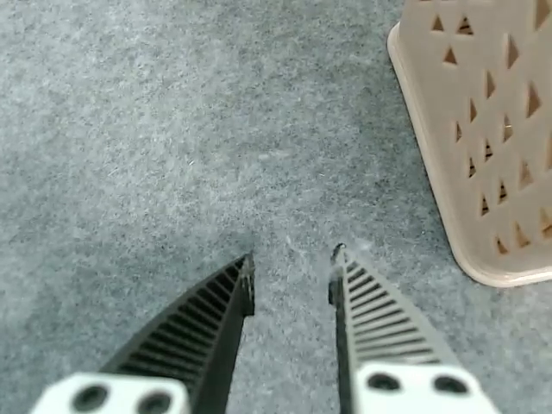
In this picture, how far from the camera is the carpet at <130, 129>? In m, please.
0.205 meters
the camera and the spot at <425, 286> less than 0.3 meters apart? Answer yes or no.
yes
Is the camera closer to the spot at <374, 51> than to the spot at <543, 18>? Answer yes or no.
no
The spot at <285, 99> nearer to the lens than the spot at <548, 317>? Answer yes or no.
no
